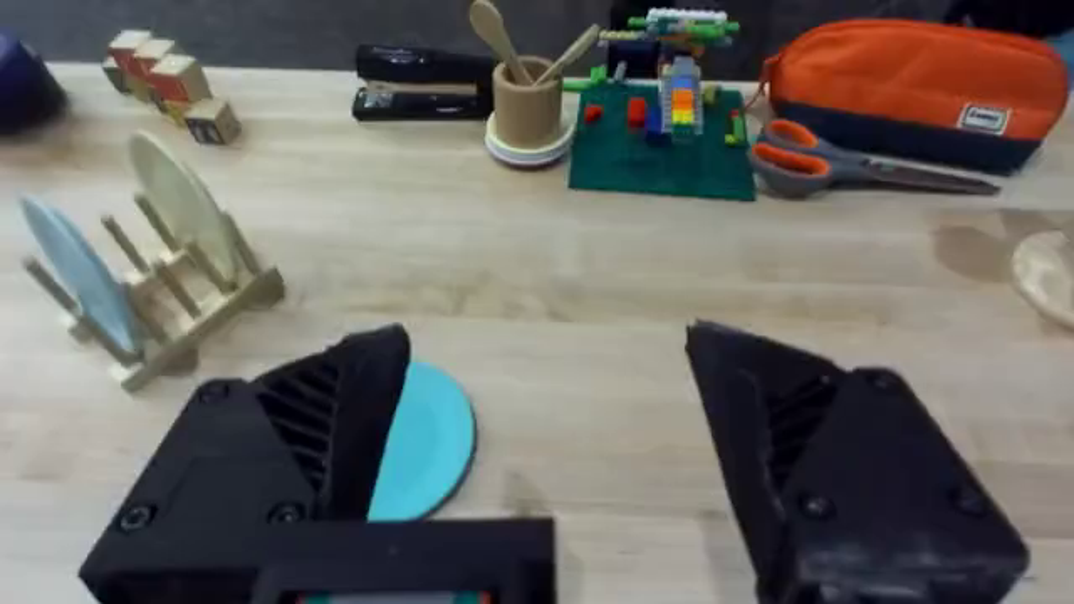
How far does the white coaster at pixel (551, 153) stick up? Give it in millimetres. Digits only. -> 21
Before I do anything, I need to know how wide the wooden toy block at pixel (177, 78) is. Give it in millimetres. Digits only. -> 43
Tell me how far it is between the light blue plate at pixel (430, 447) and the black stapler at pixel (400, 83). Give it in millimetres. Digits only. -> 351
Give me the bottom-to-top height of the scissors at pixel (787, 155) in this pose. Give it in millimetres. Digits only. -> 29
